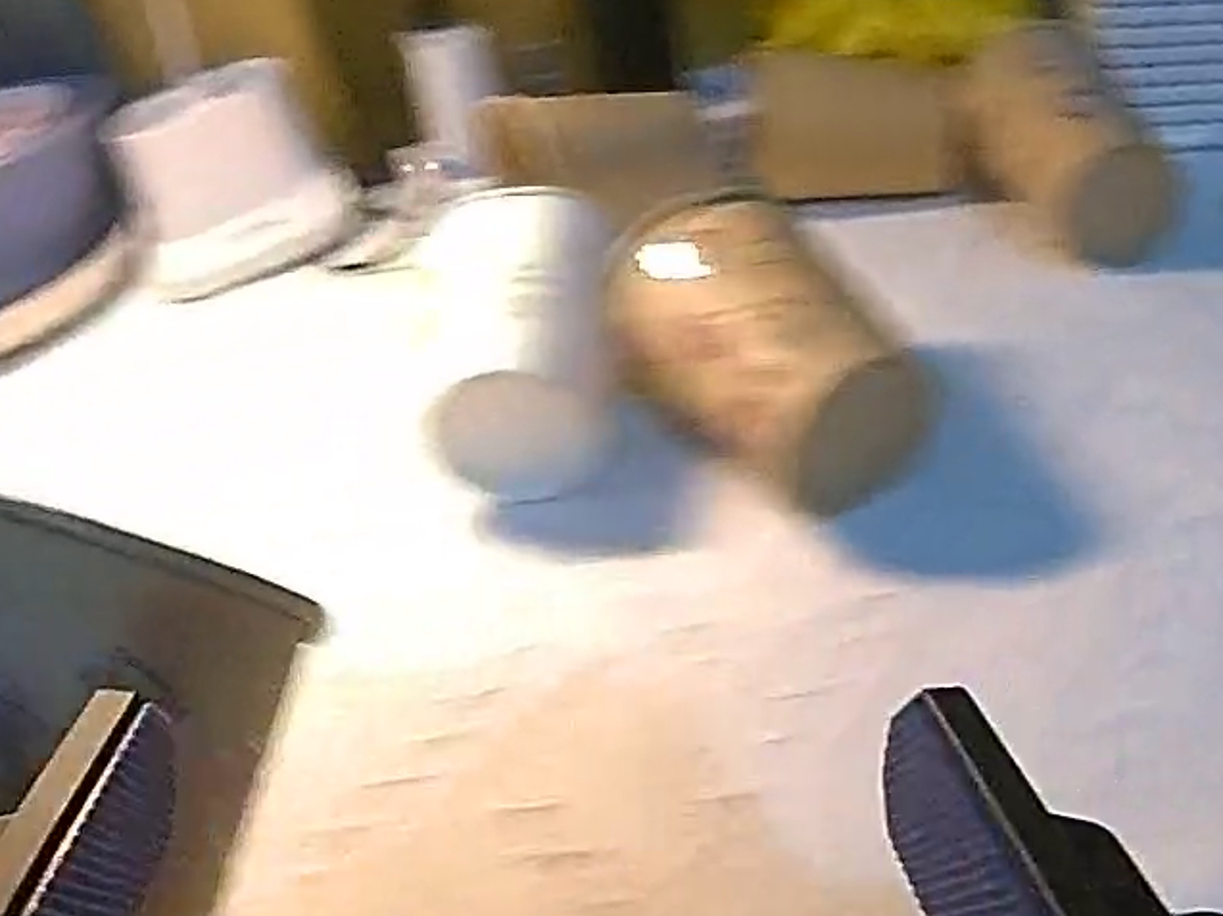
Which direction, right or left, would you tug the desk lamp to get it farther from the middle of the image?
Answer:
left
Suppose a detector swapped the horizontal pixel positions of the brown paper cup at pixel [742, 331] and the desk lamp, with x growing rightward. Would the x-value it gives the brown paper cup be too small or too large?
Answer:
too small
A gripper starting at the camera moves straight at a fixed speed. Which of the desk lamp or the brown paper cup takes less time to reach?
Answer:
the brown paper cup
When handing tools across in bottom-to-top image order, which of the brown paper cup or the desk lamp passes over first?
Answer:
the brown paper cup
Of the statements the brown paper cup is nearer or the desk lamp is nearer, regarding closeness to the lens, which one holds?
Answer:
the brown paper cup is nearer
